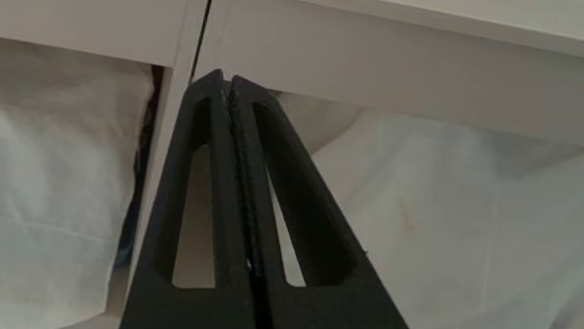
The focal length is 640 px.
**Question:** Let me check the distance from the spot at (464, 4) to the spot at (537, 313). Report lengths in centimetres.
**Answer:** Approximately 52.1 centimetres.

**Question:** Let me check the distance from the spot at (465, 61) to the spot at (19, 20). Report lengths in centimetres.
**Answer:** Approximately 35.1 centimetres.

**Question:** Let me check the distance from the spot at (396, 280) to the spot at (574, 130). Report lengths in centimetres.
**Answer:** Approximately 32.1 centimetres.

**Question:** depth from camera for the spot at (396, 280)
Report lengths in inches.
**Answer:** Approximately 32.9 inches.

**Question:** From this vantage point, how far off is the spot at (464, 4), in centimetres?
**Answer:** Approximately 50.7 centimetres.

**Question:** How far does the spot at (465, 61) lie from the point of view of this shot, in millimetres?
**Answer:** Approximately 524 millimetres.

